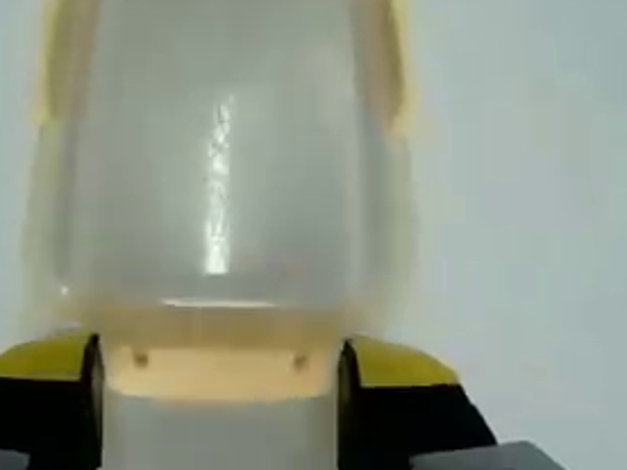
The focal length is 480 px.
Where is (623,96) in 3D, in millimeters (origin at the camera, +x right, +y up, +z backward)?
(150, 53, -188)

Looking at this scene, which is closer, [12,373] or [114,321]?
[12,373]

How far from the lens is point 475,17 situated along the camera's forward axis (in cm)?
17.4

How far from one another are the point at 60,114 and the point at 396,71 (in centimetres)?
11.3

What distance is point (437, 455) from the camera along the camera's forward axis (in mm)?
73

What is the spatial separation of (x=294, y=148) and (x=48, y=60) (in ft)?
0.28

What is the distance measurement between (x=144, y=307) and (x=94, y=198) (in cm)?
3.5

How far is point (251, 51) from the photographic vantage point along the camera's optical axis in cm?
14.9

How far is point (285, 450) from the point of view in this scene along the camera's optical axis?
134mm

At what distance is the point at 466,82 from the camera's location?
16.6cm

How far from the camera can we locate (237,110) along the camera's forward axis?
5.68 inches

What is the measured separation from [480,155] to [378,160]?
40mm

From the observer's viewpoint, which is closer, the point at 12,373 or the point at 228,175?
the point at 12,373

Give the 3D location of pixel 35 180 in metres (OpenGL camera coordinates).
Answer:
(-0.083, 0.014, -0.128)

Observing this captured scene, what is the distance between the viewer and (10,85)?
5.10 inches

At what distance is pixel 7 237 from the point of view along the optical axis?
0.12 meters

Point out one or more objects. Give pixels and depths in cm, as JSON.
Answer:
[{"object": "white worktop", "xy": [605, 123], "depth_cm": 18.1}]

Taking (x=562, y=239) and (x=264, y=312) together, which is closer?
(x=264, y=312)
